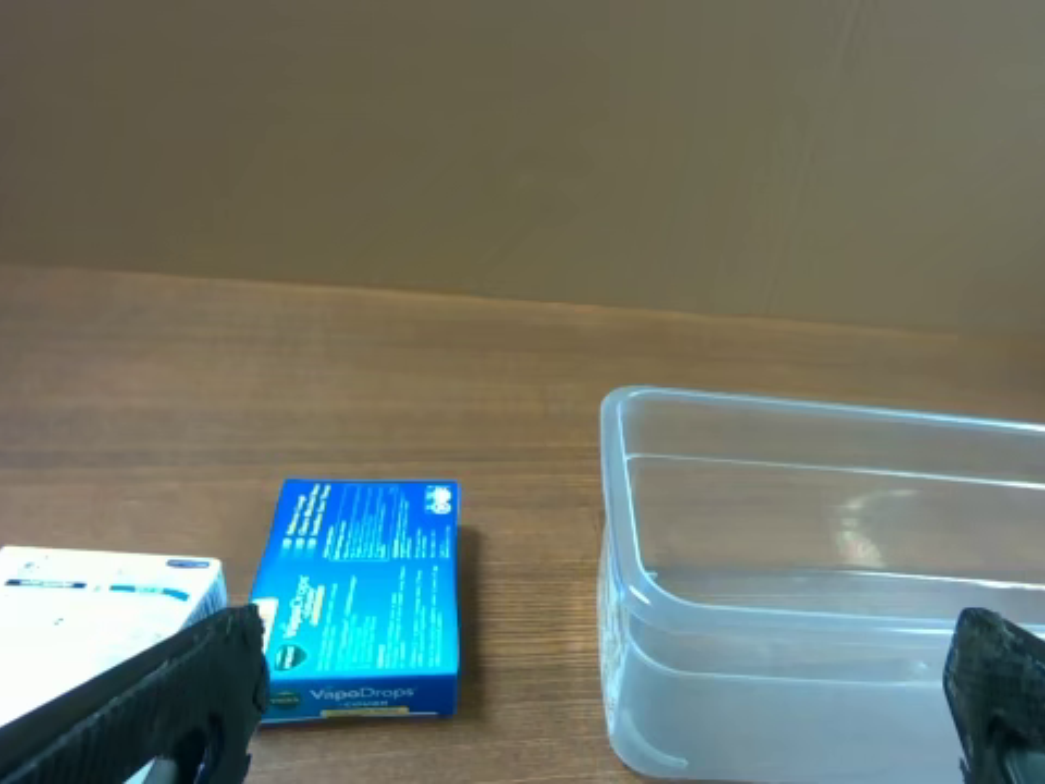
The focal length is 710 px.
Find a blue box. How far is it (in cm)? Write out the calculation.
Position in the image: (355, 573)
Opposite edges: (253, 601), (456, 601)
Size in the image = 456 − 253 = 203 px
True size ≈ 7.5 cm
Distance from the camera = focal length × true size ÷ size in the image = 710 × 7.5 ÷ 203 = 26.2 cm
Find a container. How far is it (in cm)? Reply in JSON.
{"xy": [819, 523], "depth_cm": 35.6}
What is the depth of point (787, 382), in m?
0.553
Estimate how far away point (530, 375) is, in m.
0.503
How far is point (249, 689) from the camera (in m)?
0.091
